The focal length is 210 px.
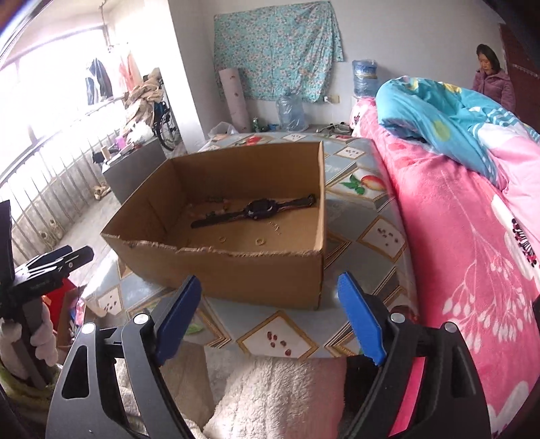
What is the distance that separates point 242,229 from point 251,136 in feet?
1.548

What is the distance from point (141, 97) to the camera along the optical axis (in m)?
1.607

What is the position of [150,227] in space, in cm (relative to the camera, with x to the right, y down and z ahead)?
(-21.3, 0.6, 33.5)

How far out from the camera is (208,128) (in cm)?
188.4

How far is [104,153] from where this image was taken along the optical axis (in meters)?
1.311

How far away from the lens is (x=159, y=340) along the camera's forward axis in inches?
2.42

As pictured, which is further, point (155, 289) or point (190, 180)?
point (190, 180)

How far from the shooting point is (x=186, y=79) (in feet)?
4.769

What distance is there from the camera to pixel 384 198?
1.093ft

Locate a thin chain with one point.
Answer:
(275,227)

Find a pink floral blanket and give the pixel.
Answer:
[455, 219]

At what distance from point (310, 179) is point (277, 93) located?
2.041 meters

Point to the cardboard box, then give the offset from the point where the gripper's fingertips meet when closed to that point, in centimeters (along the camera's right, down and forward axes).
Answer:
(270, 277), offset (0.2, 1.3, 5.7)

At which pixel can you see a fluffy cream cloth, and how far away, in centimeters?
(276, 394), 16.4 centimeters

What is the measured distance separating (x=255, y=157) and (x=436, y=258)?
0.329 m

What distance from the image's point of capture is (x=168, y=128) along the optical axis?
6.651 ft

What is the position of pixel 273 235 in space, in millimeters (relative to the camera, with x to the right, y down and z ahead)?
(10, 19, 330)

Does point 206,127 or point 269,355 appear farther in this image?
point 206,127

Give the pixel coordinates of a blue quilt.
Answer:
[438, 111]

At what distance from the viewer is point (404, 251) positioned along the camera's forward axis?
252mm

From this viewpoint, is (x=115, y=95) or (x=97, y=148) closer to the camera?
(x=115, y=95)

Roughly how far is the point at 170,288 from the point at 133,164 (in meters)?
1.518
